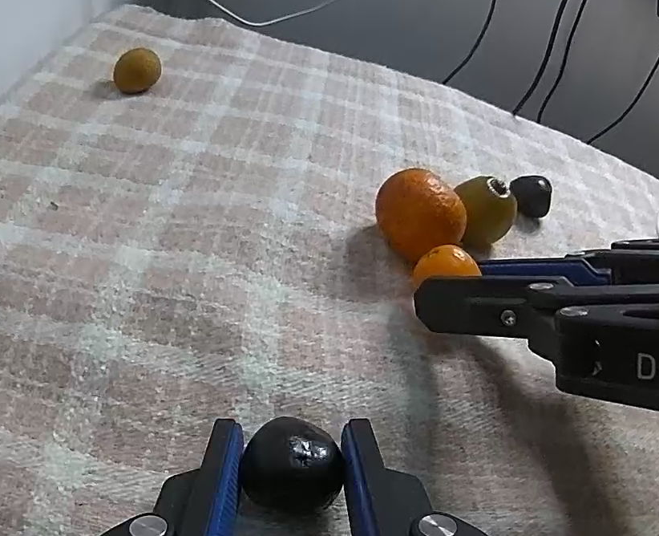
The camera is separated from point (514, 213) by 0.22 m.
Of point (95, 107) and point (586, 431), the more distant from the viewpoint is point (95, 107).
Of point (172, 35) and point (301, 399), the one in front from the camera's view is point (301, 399).
